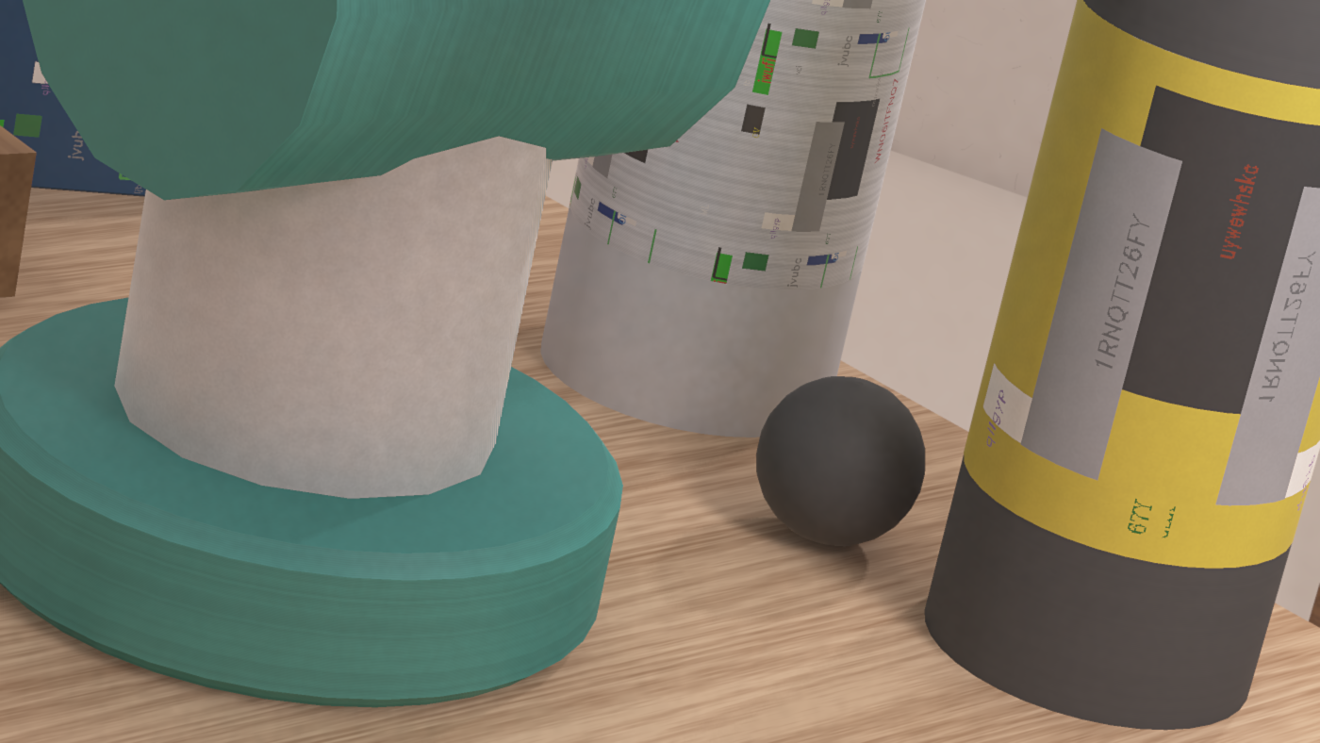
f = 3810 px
1. In this picture, how far from the camera is the ball at pixel (840, 460)? Answer in a sentence.
The depth is 0.874 m.
2. Tell me how far into the scene the point at (573, 511) sits, measured from the camera. Tell me briefly.
Somewhere near 0.798 m.
3. Which is at a greater distance from the camera, the point at (1010, 63) or the point at (1148, 587)? Answer in a sentence.
The point at (1010, 63) is the more distant one.
